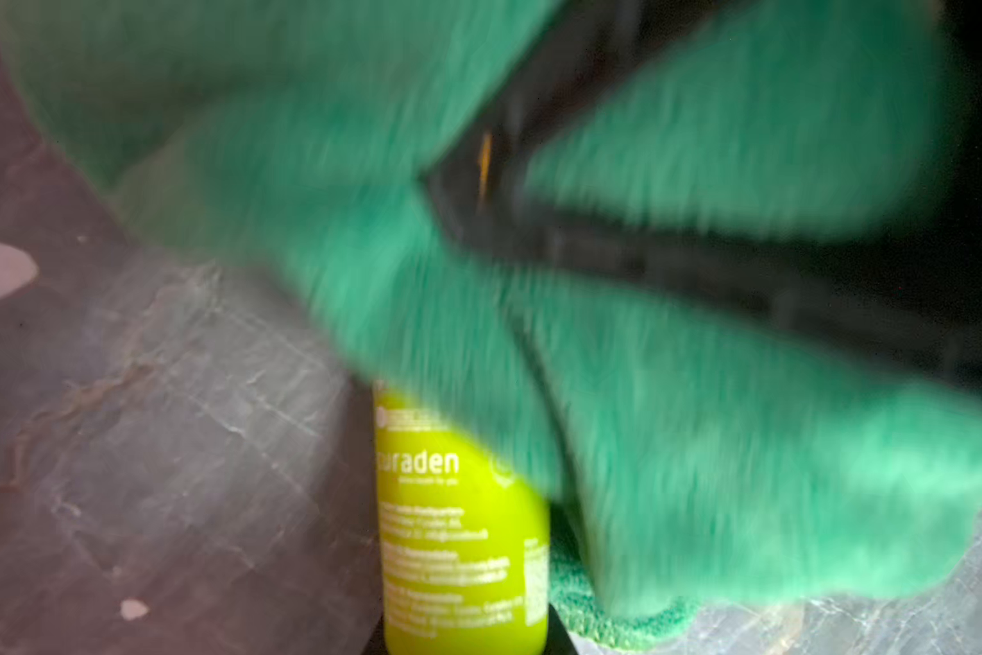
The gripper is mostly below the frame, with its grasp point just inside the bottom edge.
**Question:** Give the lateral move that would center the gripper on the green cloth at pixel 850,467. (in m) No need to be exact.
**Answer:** Right 0.06 m

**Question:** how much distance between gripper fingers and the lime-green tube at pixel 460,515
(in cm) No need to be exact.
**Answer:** 4 cm

